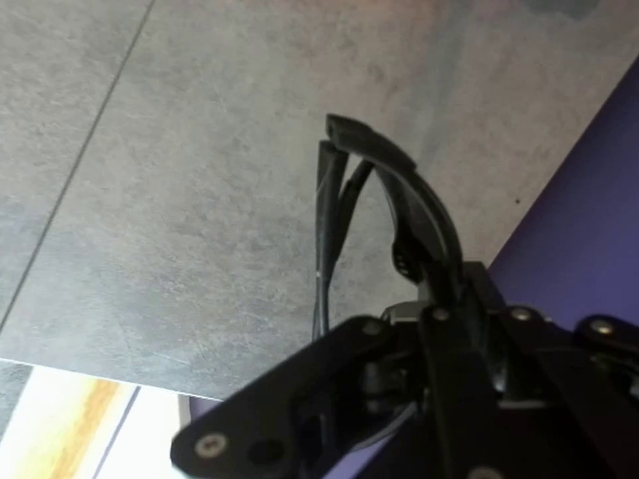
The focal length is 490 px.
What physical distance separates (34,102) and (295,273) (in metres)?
0.13

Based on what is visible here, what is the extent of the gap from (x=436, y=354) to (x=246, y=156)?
14.7 centimetres

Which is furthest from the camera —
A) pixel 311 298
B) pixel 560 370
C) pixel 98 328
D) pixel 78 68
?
pixel 311 298

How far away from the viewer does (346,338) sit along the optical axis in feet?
0.38

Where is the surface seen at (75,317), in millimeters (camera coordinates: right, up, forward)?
(-111, -36, 235)

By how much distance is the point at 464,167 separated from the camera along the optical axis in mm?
255

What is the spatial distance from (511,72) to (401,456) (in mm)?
215

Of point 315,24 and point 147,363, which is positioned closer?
point 315,24

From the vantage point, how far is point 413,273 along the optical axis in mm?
170

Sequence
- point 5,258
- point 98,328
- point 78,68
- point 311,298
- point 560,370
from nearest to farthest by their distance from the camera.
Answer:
point 560,370 < point 78,68 < point 5,258 < point 98,328 < point 311,298

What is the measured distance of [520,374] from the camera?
0.353ft

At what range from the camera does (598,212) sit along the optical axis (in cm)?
25.0

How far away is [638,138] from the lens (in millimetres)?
246

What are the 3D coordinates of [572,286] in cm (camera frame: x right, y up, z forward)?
(13.4, -2.5, 24.9)

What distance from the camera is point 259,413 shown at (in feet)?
0.30

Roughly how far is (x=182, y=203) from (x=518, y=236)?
7.59 inches

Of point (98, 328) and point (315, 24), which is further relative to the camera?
point (98, 328)

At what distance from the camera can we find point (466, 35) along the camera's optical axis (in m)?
0.23

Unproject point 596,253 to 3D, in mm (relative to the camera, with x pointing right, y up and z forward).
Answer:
(145, -7, 244)

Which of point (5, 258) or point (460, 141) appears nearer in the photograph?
point (5, 258)

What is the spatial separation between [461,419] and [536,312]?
0.192 feet

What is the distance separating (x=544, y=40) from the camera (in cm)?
23.7

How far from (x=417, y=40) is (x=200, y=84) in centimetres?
9.9
